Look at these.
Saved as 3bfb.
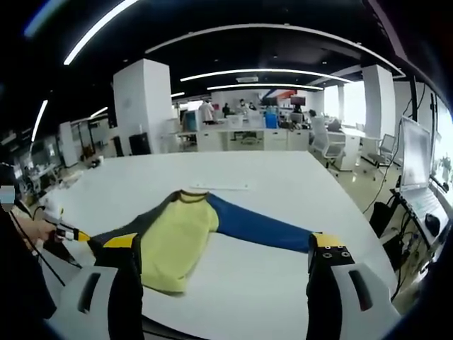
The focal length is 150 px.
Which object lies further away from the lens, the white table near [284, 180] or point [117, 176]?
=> point [117, 176]
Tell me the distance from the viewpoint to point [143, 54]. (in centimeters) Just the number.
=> 213
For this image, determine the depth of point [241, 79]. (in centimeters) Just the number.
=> 548
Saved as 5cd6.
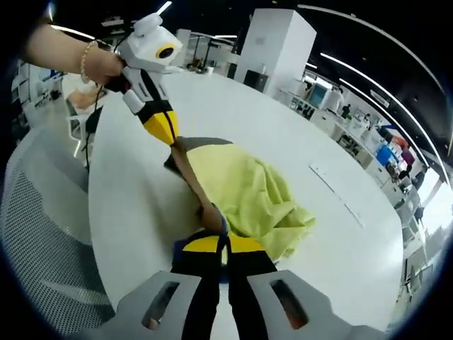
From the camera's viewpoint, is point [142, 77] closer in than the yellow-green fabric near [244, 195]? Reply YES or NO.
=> YES
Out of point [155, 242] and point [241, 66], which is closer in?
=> point [155, 242]
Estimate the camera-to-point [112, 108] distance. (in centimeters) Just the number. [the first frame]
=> 261
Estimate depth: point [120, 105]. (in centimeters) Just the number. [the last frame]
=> 46
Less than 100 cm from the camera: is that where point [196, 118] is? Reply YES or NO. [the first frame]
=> NO
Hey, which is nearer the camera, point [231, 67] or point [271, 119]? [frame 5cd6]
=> point [271, 119]
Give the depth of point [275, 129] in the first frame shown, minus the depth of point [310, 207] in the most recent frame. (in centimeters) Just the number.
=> 196
